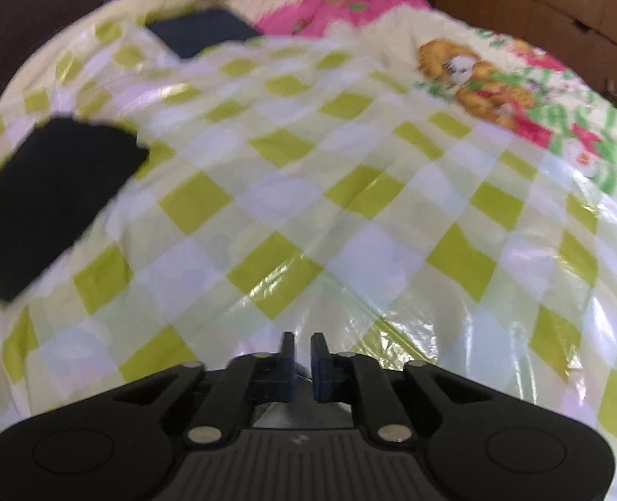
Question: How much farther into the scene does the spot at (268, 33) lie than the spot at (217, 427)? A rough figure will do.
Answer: approximately 57 cm

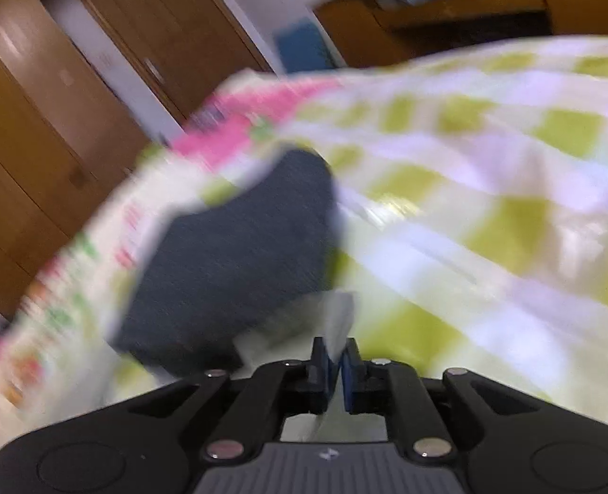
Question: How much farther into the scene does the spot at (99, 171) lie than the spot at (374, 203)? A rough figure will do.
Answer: approximately 164 cm

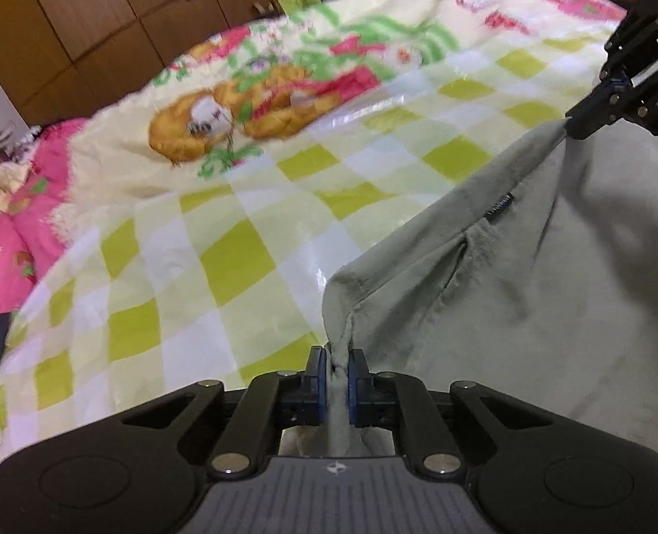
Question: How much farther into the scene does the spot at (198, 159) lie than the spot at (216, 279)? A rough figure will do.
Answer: approximately 20 cm

